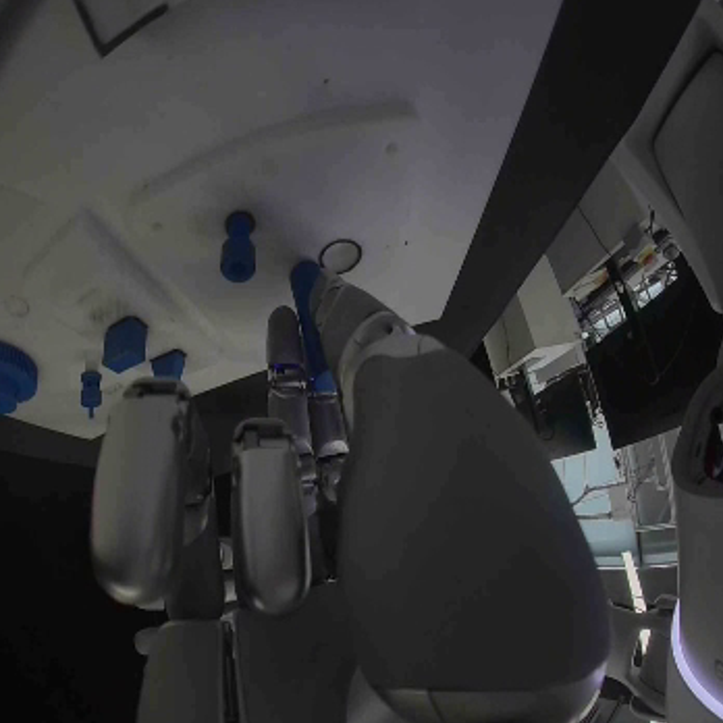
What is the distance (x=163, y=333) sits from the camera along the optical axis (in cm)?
13.9

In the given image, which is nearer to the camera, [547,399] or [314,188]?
[314,188]

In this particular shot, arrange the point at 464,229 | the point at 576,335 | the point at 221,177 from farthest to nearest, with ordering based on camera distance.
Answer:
the point at 576,335
the point at 464,229
the point at 221,177

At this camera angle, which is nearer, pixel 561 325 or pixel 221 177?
pixel 221 177

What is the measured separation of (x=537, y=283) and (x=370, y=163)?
1.604 m

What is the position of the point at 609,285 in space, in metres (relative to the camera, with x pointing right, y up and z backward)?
(0.930, 0.266, -0.803)

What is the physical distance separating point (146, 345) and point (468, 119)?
188 millimetres

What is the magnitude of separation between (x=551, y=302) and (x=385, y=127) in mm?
1656

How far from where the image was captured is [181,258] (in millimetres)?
108

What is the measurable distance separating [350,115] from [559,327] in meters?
1.673

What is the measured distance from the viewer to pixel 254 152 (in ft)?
0.275

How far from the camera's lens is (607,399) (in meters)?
0.829

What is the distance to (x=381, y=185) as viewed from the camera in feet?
0.369

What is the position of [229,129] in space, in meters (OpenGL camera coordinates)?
(-0.043, 0.062, -0.077)

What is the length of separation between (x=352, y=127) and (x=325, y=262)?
0.060 meters

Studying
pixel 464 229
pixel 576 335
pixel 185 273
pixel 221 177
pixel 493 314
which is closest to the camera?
pixel 221 177

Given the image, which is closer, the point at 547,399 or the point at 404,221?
the point at 404,221

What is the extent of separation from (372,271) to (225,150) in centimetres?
9.6

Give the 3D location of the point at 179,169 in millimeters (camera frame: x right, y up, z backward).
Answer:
(-63, 56, -80)

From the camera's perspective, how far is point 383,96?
0.273 ft

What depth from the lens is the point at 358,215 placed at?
0.400 ft

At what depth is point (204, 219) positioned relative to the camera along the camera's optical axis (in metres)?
0.097

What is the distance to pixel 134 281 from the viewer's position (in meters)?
0.106
